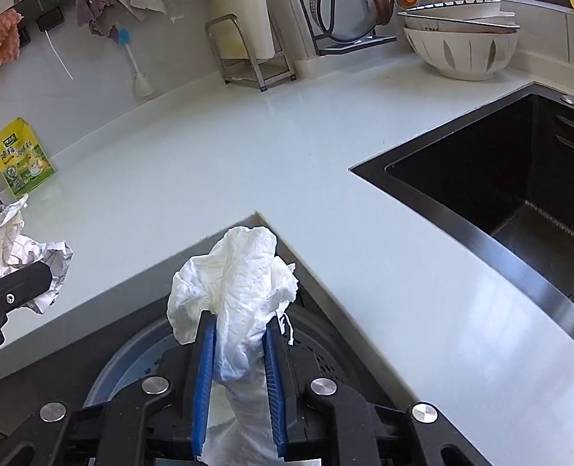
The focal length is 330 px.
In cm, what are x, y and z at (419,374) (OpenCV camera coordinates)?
(6.9, 6.9, 14.6)

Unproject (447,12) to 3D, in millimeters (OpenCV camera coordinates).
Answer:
(242, -312, 351)

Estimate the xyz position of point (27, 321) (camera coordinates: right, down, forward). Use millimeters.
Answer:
(-255, 88, 244)

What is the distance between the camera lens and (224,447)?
10.7 cm

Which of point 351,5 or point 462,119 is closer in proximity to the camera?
point 462,119

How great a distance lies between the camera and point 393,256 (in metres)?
0.211

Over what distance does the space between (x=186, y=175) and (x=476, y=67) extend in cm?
45.5

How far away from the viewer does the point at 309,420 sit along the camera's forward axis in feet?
0.230

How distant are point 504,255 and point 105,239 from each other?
370 mm

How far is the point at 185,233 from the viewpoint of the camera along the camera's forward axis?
0.290 metres

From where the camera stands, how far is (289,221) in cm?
26.6

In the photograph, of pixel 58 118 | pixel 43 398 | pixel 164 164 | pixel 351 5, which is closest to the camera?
pixel 43 398

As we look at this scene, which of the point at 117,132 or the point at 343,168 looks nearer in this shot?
the point at 343,168

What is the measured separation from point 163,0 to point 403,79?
55.1 centimetres

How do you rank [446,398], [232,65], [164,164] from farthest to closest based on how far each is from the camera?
[232,65], [164,164], [446,398]

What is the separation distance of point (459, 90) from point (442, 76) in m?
0.080

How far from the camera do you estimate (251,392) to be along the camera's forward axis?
0.115 m

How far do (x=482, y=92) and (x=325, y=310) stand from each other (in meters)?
0.415

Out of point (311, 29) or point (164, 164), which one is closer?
point (164, 164)

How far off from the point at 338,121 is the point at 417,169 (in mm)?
133

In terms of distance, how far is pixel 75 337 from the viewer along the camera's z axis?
0.260 meters

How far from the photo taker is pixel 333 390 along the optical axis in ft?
0.250

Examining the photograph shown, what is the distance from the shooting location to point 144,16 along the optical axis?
0.583m
